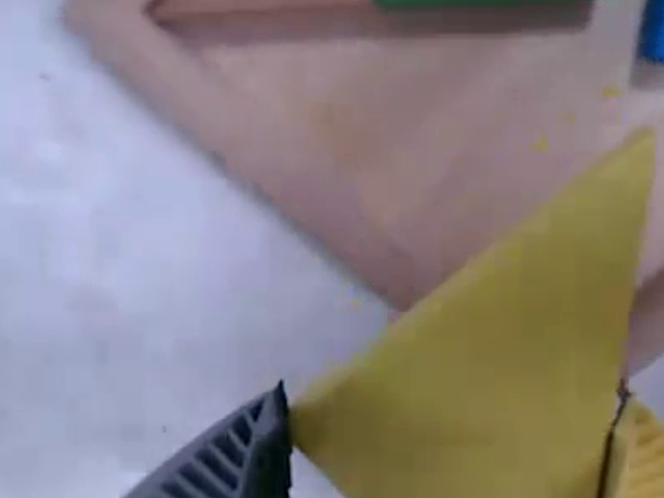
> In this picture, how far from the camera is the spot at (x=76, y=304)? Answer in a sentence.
The spot at (x=76, y=304) appears at a camera distance of 156 millimetres.
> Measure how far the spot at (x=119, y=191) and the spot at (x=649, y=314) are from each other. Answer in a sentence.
The straight-line distance between the spot at (x=119, y=191) and the spot at (x=649, y=314) is 107 millimetres.
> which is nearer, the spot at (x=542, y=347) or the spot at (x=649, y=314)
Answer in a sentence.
Of the spot at (x=542, y=347) and the spot at (x=649, y=314), the lower depth value goes to the spot at (x=542, y=347).
